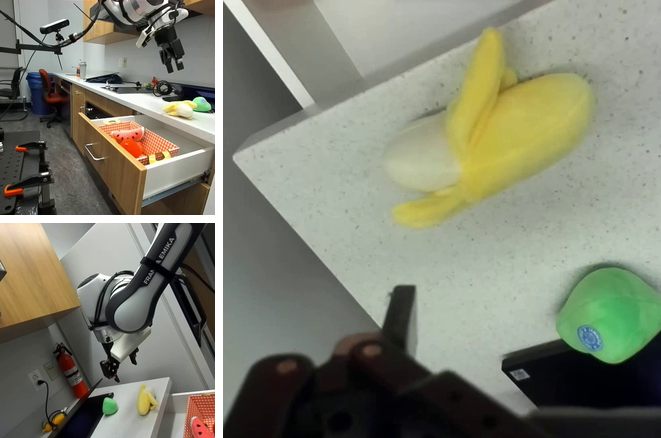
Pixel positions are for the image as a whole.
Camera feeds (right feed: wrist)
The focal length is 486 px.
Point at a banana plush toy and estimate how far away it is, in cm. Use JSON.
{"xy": [529, 135], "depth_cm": 25.4}
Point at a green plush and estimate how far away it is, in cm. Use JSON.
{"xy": [611, 315], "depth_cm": 33.5}
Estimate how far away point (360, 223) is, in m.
0.378
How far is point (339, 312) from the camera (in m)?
0.559
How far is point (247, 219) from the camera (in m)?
0.453
